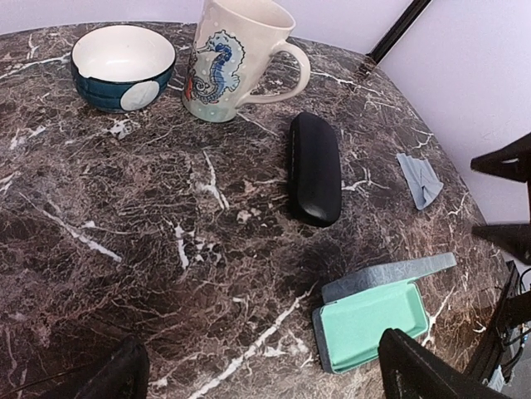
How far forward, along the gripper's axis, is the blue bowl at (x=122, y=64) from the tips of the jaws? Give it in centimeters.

25 centimeters

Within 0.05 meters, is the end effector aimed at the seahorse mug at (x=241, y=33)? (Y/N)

N

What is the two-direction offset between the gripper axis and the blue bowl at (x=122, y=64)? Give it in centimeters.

16 centimeters to the left, 12 centimeters up

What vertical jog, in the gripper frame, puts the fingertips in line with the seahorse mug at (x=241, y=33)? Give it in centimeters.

13 centimeters up

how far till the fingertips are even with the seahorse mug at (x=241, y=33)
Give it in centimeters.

20 centimeters

